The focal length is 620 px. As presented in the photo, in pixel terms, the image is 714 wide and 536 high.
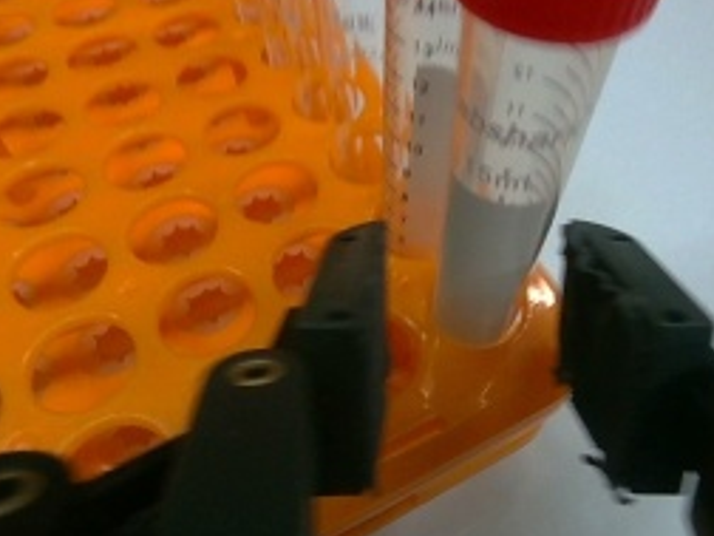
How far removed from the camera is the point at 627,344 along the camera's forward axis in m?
0.073

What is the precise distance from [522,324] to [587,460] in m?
0.055

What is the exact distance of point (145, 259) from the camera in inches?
5.23

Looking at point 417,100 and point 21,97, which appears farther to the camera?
point 21,97

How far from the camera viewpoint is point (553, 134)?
0.066 m

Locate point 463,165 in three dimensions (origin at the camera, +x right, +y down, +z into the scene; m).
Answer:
(0.013, -0.013, 0.075)

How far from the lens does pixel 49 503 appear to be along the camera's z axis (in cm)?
5.9

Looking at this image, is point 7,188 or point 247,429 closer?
point 247,429

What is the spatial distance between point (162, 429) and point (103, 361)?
0.036 m

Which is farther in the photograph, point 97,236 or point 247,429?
point 97,236

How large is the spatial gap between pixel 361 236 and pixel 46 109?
4.05 inches

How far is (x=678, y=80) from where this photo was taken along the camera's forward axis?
22.5 cm

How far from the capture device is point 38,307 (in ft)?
0.411

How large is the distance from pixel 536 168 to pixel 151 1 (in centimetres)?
15.6

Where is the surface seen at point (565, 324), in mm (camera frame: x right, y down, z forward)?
(33, 9, 94)

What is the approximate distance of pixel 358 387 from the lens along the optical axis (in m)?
0.075

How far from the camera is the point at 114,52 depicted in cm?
17.2
